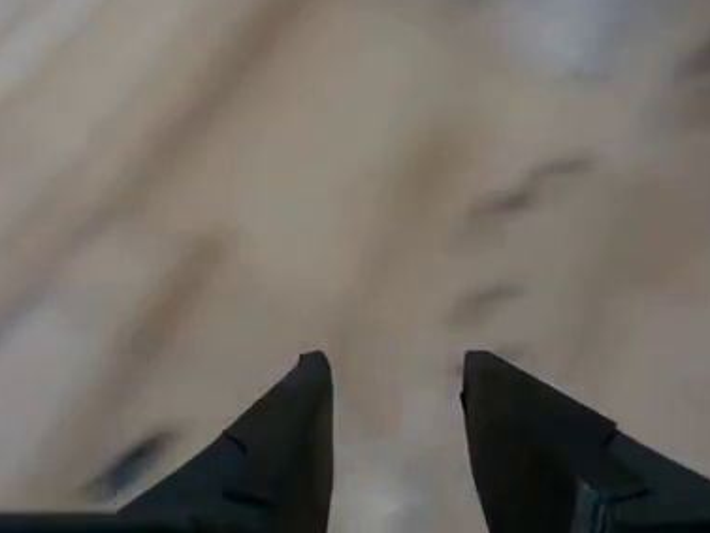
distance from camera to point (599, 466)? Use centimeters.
Approx. 6.6 centimeters
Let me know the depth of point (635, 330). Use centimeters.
Approx. 34.5 centimeters
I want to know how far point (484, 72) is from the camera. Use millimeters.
Approx. 417 millimeters
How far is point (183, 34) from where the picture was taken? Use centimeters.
Approx. 38.8 centimeters
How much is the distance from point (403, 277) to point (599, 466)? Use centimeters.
Approx. 27.0 centimeters
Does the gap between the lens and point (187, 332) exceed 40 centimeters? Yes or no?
No
